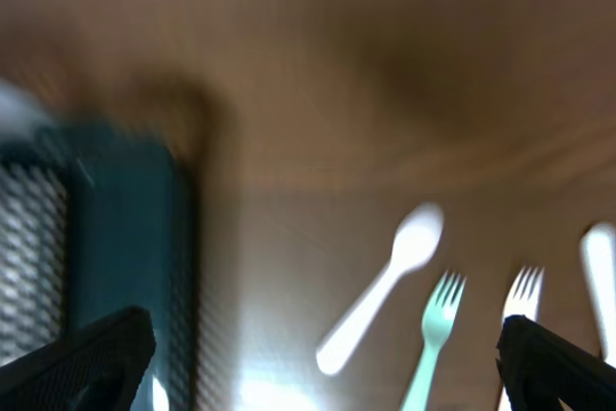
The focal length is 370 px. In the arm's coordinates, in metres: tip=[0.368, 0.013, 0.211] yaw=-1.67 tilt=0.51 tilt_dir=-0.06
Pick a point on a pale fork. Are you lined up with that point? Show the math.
Pale fork: pixel (523, 298)
Going straight down, the gripper lands at: (330, 266)
Gap right in the image ≈ 0.158 m
Gap up in the image ≈ -0.025 m
Image right, in the arm's axes = (cos(yaw), sin(yaw)) = (cos(-1.67), sin(-1.67)) = (-0.099, -0.995)
Image up, in the arm's axes = (-sin(yaw), cos(yaw)) = (0.995, -0.099)
Move = gap right × image right + gap up × image up = 0.158 × (-0.099, -0.995) + (-0.025) × (0.995, -0.099) = (-0.041, -0.155) m
Goal = tip + move = (0.368, 0.013) + (-0.041, -0.155) = (0.327, -0.142) m
Distance to move = √((-0.041)² + (-0.155)²) = 0.160 m
Lined up (within 0.02 m)? 0.160 ≥ 0.02, so no
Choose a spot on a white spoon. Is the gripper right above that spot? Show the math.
White spoon: pixel (421, 226)
Going straight down, the gripper lands at: (330, 266)
Gap right in the image ≈ 0.075 m
Gap up in the image ≈ 0.034 m
Image right, in the arm's axes = (cos(yaw), sin(yaw)) = (cos(-1.67), sin(-1.67)) = (-0.099, -0.995)
Image up, in the arm's axes = (-sin(yaw), cos(yaw)) = (0.995, -0.099)
Move = gap right × image right + gap up × image up = 0.075 × (-0.099, -0.995) + 0.034 × (0.995, -0.099) = (0.026, -0.078) m
Goal = tip + move = (0.368, 0.013) + (0.026, -0.078) = (0.394, -0.065) m
Distance to move = √(0.026² + (-0.078)²) = 0.082 m
Lined up (within 0.02 m)? 0.082 ≥ 0.02, so no
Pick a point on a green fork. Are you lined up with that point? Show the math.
Green fork: pixel (442, 308)
Going straight down, the gripper lands at: (330, 266)
Gap right in the image ≈ 0.092 m
Gap up in the image ≈ -0.034 m
Image right, in the arm's axes = (cos(yaw), sin(yaw)) = (cos(-1.67), sin(-1.67)) = (-0.099, -0.995)
Image up, in the arm's axes = (-sin(yaw), cos(yaw)) = (0.995, -0.099)
Move = gap right × image right + gap up × image up = 0.092 × (-0.099, -0.995) + (-0.034) × (0.995, -0.099) = (-0.043, -0.088) m
Goal = tip + move = (0.368, 0.013) + (-0.043, -0.088) = (0.325, -0.075) m
Distance to move = √((-0.043)² + (-0.088)²) = 0.098 m
Lined up (within 0.02 m)? 0.098 ≥ 0.02, so no
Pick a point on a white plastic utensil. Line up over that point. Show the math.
White plastic utensil: pixel (598, 244)
Going straight down, the gripper lands at: (330, 266)
Gap right in the image ≈ 0.222 m
Gap up in the image ≈ 0.019 m
Image right, in the arm's axes = (cos(yaw), sin(yaw)) = (cos(-1.67), sin(-1.67)) = (-0.099, -0.995)
Image up, in the arm's axes = (-sin(yaw), cos(yaw)) = (0.995, -0.099)
Move = gap right × image right + gap up × image up = 0.222 × (-0.099, -0.995) + 0.019 × (0.995, -0.099) = (-0.003, -0.223) m
Goal = tip + move = (0.368, 0.013) + (-0.003, -0.223) = (0.365, -0.210) m
Distance to move = √((-0.003)² + (-0.223)²) = 0.223 m
Lined up already (within 0.02 m)? 0.223 ≥ 0.02, so no
